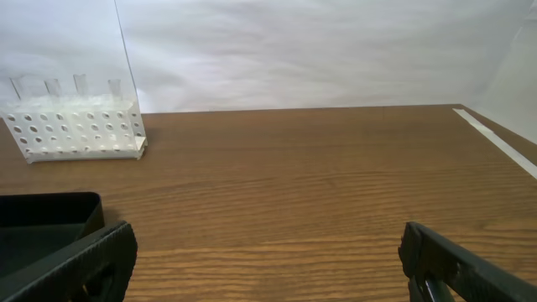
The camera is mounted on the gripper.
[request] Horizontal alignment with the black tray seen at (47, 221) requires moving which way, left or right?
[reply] Left
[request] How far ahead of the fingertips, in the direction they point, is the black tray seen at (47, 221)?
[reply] 137 millimeters
